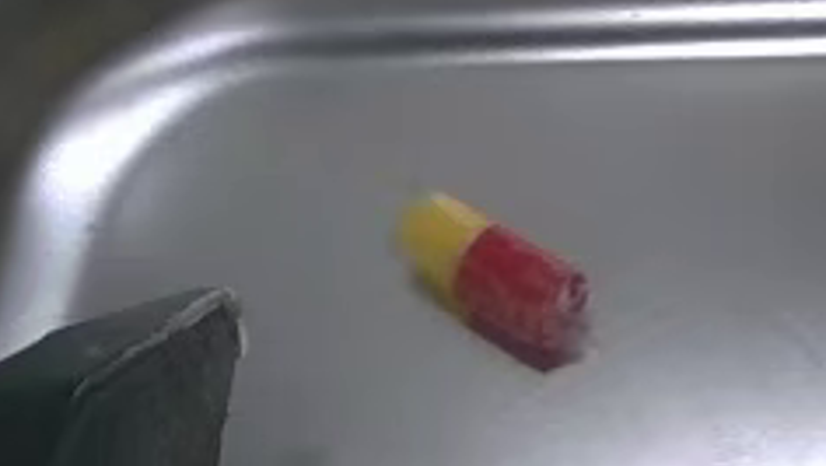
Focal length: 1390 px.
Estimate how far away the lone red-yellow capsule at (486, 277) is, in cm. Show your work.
Real size ≈ 1.9 cm
Edges: (399, 227), (584, 334)
Size in pixels = √((584 - 399)² + (334 - 227)²) = 214 px
Depth = focal length × real size / size in pixels = 1390 × 1.9 / 214 = 12.3 cm
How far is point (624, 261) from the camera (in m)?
0.127
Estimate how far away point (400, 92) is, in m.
0.140
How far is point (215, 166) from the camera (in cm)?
13.9
